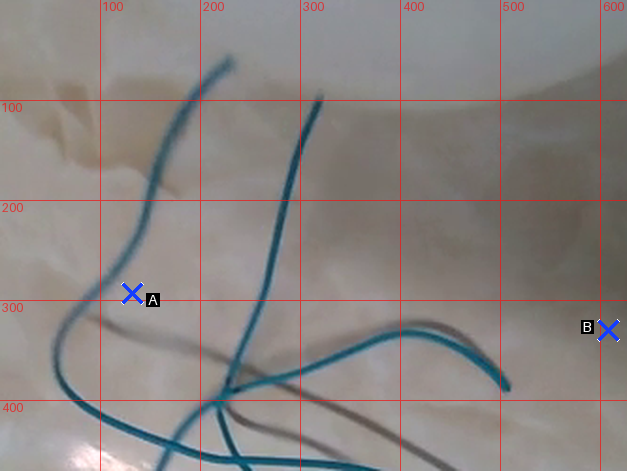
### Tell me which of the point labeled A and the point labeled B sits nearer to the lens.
the point labeled B

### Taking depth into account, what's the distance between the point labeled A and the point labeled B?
0.116 m

